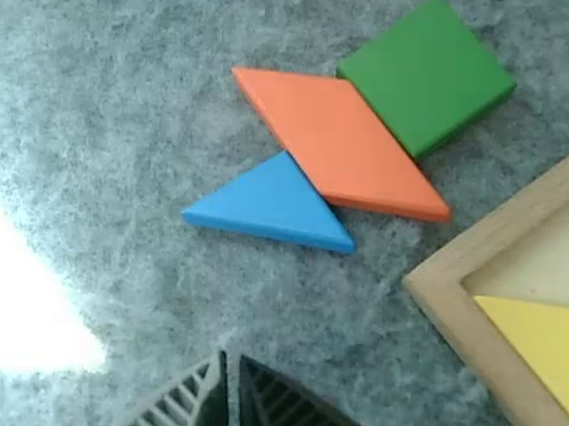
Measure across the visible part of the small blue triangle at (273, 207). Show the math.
Actual size ≈ 2.3 cm
Edges: (267, 239), (284, 151)
Apparent size = √((284 - 267)² + (239 - 151)²) = 90 px
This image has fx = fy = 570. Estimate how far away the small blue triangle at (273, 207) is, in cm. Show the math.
Distance from the camera = focal length × actual size / apparent size = 570 × 2.3 / 90 = 14.6 cm
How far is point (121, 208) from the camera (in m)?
0.15
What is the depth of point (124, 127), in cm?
15.4
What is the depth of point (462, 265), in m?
0.14
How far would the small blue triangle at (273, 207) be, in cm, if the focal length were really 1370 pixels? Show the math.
Distance from the camera = focal length × actual size / apparent size = 1370 × 2.3 / 90 = 35.0 cm
